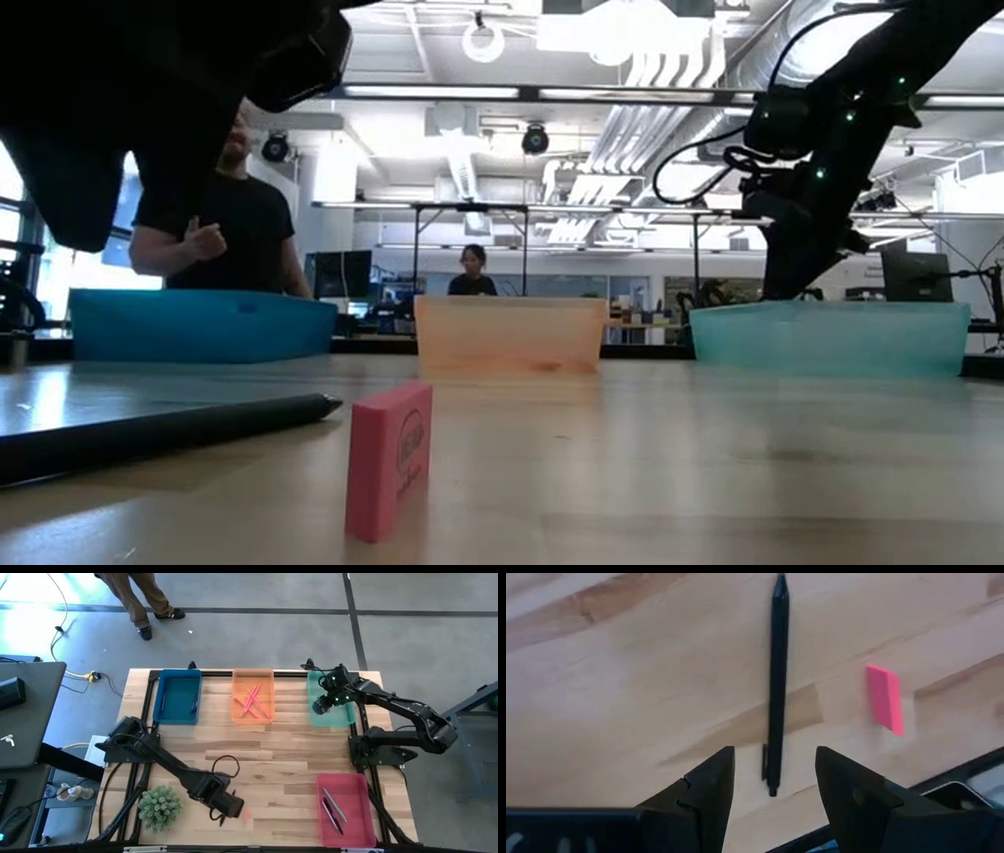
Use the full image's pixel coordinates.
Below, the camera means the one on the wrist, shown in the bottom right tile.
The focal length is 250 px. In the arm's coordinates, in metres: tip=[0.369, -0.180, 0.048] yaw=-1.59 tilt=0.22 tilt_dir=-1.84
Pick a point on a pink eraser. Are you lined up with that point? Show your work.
Pink eraser: pixel (886, 697)
Where the gripper would land: (751, 707)
Offset right in the image ≈ 0.087 m
Offset up in the image ≈ 0.007 m
Image right, in the arm's axes = (cos(yaw), sin(yaw)) = (cos(-1.59), sin(-1.59)) = (-0.019, -1.000)
Image up, in the arm's axes = (-sin(yaw), cos(yaw)) = (1.000, -0.019)
Move = offset right × image right + offset up × image up = 0.087 × (-0.019, -1.000) + 0.007 × (1.000, -0.019) = (0.005, -0.087) m
Target = tip + move = (0.369, -0.180) + (0.005, -0.087) = (0.374, -0.267) m
Length of the move = √(0.005² + (-0.087)²) = 0.087 m
Lined up (within 0.02 m)? 0.087 ≥ 0.02, so no
